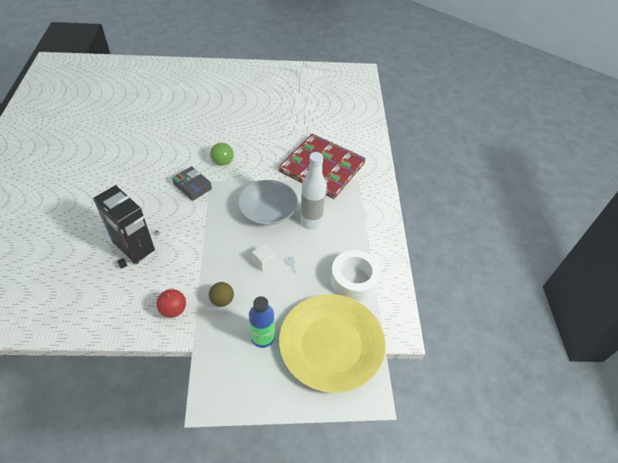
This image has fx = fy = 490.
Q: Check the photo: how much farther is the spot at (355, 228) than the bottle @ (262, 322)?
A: 0.31 m
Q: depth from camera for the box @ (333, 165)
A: 1.40 m
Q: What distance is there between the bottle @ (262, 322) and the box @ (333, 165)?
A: 0.58 m
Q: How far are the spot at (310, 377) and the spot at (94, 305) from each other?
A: 0.52 m
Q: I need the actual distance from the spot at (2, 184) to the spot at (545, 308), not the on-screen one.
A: 2.09 m
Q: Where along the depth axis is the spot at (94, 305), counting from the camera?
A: 1.11 m
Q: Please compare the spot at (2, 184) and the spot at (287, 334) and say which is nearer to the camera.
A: the spot at (287, 334)
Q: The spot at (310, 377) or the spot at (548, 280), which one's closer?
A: the spot at (310, 377)
